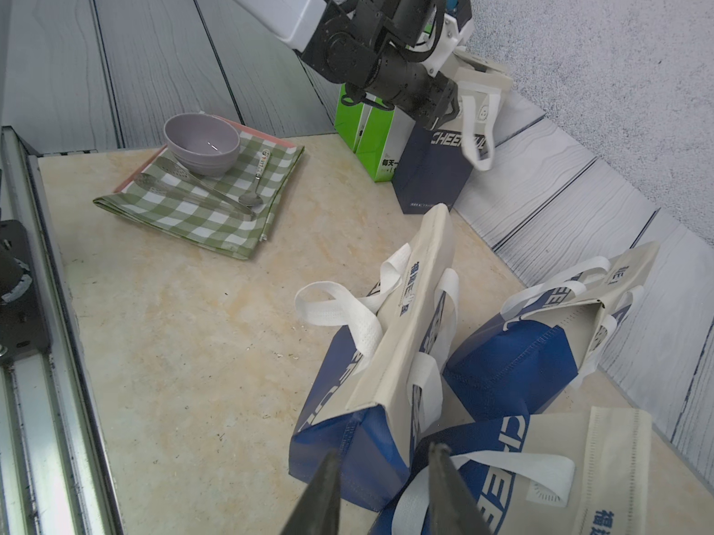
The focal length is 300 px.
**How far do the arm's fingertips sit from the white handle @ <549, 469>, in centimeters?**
about 17.1 cm

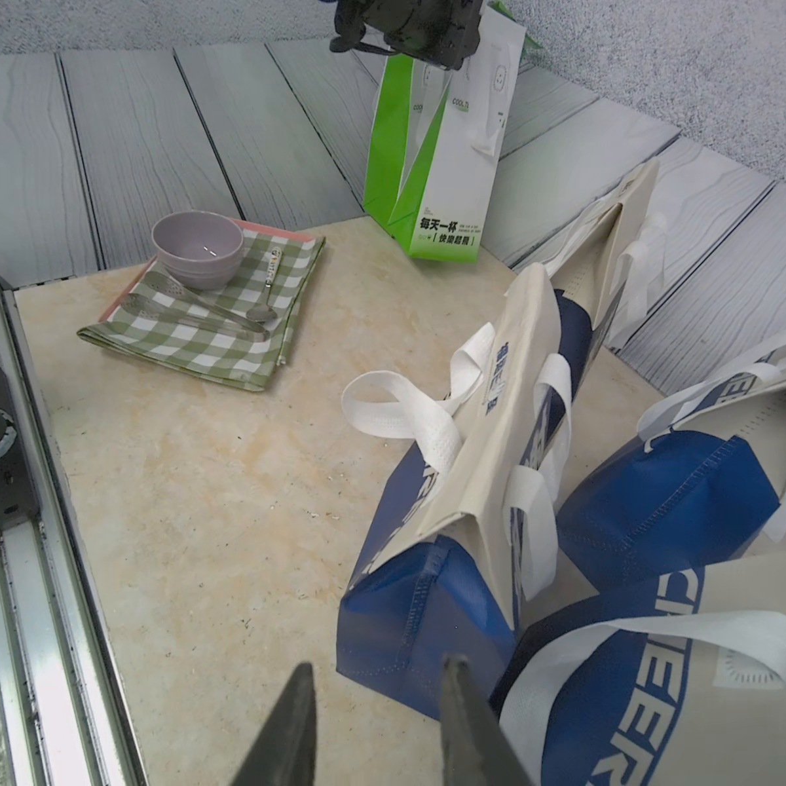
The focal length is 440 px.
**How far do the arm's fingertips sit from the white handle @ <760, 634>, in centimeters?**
about 18.3 cm

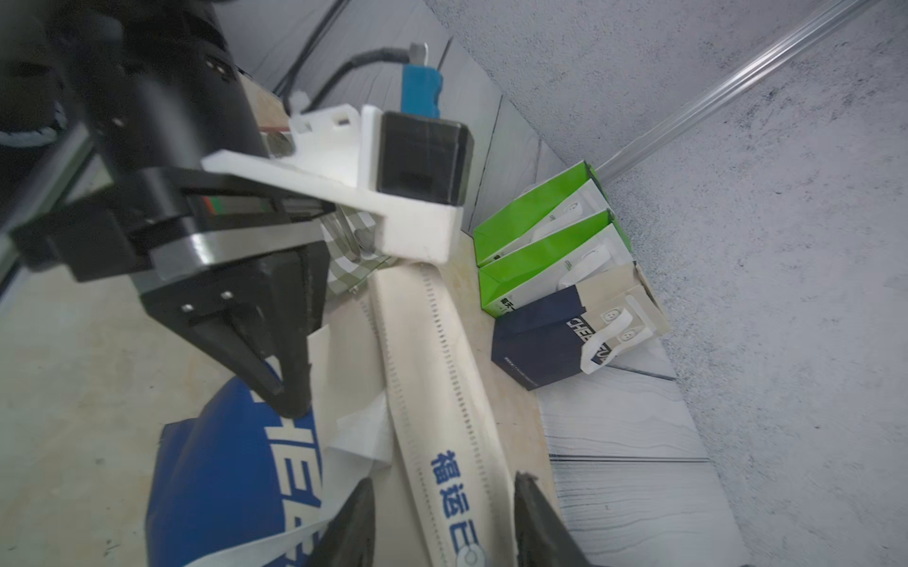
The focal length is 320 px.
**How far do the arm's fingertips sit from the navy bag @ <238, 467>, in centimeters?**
about 14.0 cm

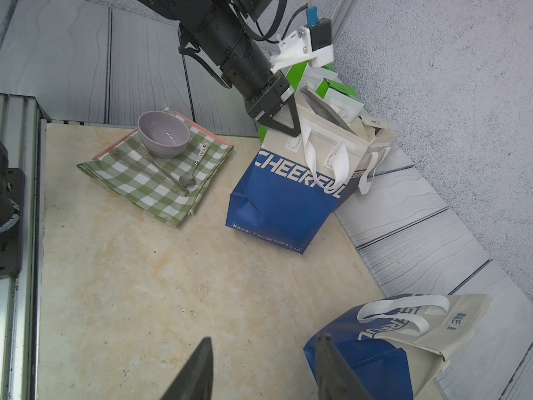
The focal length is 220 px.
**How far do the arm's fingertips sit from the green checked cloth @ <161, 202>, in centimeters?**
about 44.7 cm

